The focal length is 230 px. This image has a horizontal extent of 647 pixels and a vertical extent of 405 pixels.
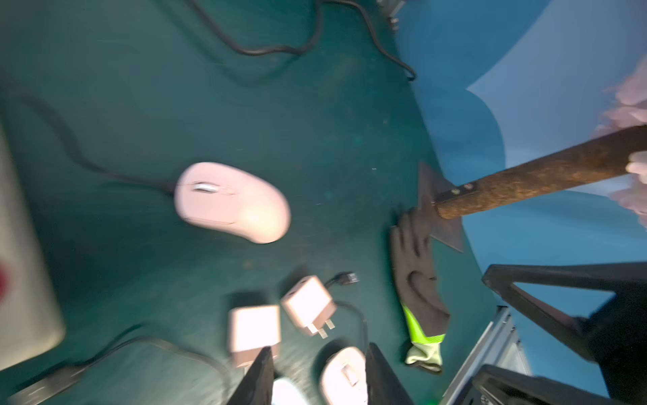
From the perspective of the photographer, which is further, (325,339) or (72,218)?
(325,339)

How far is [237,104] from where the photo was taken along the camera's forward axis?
0.868 ft

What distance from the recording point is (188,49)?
247mm

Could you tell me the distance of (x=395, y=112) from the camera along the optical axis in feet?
1.447

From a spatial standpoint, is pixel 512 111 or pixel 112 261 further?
pixel 512 111

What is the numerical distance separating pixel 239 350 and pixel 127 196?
15.4 cm

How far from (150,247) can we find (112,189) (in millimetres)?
54

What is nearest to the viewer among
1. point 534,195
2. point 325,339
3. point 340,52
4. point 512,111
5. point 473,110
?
point 325,339

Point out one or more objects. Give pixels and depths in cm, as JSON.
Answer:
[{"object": "pink mouse", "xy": [232, 203], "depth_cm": 21.0}]

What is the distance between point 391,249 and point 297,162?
184 mm

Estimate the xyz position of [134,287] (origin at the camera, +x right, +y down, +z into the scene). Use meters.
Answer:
(-0.149, 0.050, 0.182)

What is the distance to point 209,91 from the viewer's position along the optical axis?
25.0cm

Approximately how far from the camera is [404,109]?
461 millimetres

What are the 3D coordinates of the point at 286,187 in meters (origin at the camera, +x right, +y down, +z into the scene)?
(-0.040, -0.038, 0.277)

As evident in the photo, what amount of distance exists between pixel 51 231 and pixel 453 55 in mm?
637

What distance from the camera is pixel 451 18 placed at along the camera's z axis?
445mm

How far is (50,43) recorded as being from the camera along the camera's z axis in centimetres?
18.7

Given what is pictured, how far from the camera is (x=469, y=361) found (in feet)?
1.309
